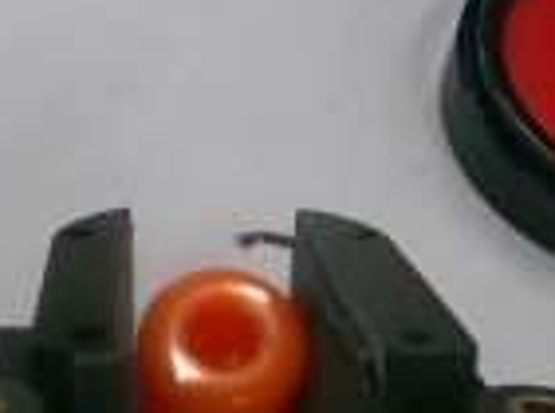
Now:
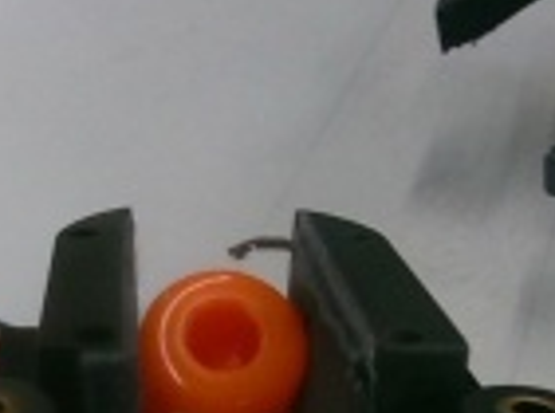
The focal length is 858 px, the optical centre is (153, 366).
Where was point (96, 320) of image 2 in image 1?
on the gripper
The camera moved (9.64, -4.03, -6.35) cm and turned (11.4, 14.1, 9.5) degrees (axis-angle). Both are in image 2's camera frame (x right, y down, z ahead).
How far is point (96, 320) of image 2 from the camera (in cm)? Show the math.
Match in image 1: it moves with the camera, so can't triangulate
Estimated depth: about 8.6 cm
